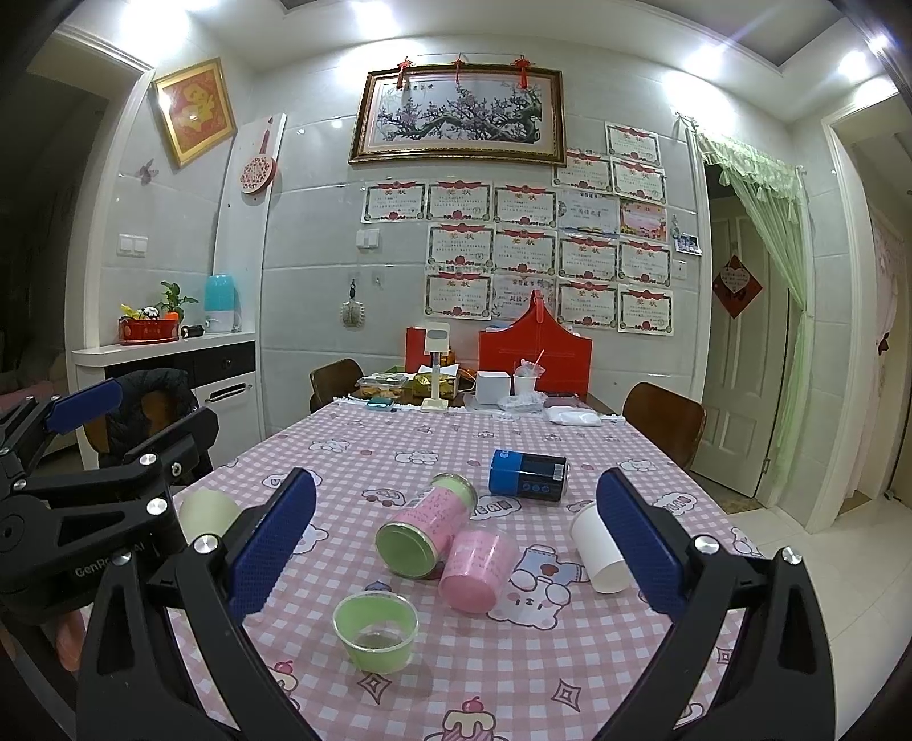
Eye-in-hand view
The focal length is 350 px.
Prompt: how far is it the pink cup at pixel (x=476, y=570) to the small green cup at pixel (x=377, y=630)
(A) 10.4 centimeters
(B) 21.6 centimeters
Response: A

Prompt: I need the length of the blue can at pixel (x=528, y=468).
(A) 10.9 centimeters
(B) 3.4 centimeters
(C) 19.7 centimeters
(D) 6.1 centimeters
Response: A

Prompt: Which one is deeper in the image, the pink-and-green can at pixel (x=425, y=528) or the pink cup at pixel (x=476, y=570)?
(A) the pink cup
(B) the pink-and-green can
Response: B

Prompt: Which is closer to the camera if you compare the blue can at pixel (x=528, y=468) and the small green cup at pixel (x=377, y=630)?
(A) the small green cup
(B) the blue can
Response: A

